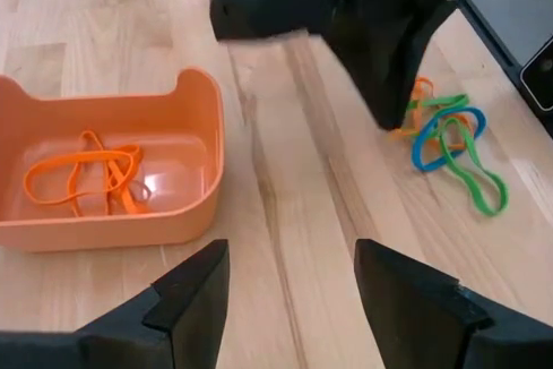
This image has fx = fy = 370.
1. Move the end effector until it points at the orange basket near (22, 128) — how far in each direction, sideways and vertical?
left by 168 mm, up by 17 mm
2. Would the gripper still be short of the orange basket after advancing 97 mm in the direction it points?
yes
